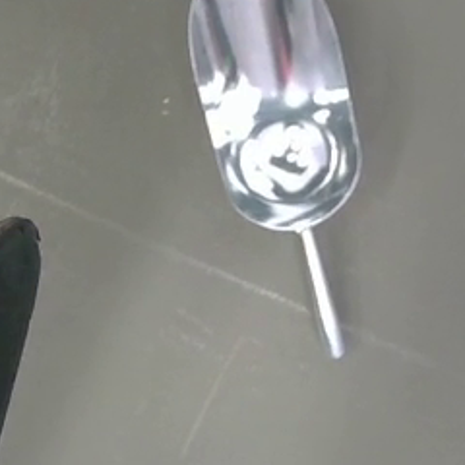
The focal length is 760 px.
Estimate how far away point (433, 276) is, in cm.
35.7
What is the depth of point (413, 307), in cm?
35.7
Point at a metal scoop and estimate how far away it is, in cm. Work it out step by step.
Location: (264, 39)
Edges: (220, 171), (357, 137)
Apparent size = sqrt((357 - 220)**2 + (171 - 137)**2) = 141 px
Actual size ~ 5.9 cm
Distance from the camera = focal length * actual size / apparent size = 760 * 5.9 / 141 = 31.8 cm
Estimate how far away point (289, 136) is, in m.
0.31
